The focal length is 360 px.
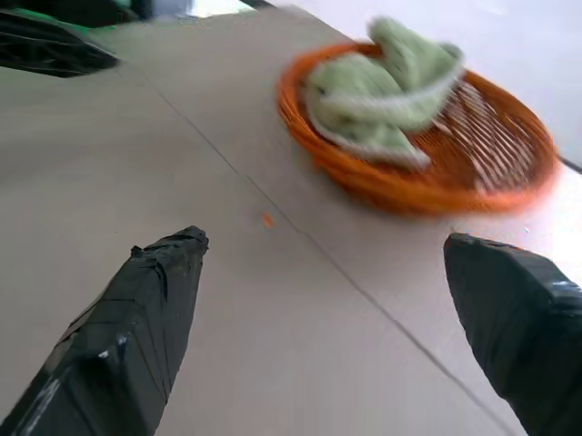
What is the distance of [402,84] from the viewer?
367mm

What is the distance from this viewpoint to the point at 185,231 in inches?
4.03

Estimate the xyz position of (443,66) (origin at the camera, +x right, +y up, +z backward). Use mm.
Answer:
(167, 160, -375)

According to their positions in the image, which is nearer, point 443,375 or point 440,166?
point 443,375

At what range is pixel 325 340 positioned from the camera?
9.77 inches

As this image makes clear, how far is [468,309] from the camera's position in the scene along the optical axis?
89 millimetres

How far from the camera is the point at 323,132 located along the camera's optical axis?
1.057 ft

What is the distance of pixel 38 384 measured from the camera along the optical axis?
62 millimetres

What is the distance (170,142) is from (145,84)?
0.395ft

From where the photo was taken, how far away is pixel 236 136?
39.6cm

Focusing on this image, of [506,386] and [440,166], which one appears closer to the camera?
[506,386]

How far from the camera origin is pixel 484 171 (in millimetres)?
357

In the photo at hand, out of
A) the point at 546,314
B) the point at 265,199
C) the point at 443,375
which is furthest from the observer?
the point at 265,199

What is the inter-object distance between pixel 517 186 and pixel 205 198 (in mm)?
284

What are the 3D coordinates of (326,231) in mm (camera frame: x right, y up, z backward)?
(36, -12, -318)

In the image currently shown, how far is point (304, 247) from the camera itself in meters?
0.30

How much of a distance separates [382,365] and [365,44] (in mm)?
355

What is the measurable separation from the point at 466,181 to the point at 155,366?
357 mm

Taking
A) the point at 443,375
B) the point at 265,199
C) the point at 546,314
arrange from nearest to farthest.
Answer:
the point at 546,314 < the point at 443,375 < the point at 265,199

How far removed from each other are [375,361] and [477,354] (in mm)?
171

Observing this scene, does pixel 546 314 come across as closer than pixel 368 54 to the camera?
Yes

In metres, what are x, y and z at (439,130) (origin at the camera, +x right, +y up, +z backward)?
(0.175, 0.099, -0.404)

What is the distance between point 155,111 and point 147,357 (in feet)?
1.25
